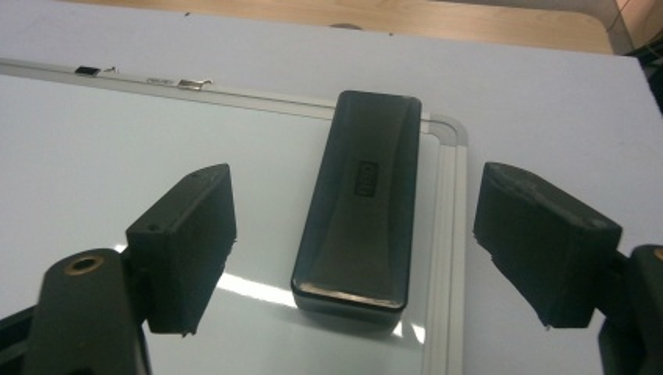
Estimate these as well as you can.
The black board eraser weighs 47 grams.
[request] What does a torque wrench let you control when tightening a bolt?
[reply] How much turning force is applied
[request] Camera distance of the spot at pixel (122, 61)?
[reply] The spot at pixel (122, 61) sits about 297 millimeters away.
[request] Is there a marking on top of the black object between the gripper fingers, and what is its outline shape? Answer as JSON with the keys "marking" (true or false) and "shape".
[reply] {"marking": true, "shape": "rectangle"}
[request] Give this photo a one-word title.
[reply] Eraser
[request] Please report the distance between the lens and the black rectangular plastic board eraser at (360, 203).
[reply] It's 166 millimeters away.
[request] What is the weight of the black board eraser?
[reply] The black board eraser weighs 47 grams.
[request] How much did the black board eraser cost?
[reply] The photo doesn't show what the eraser cost, so I can't tell.
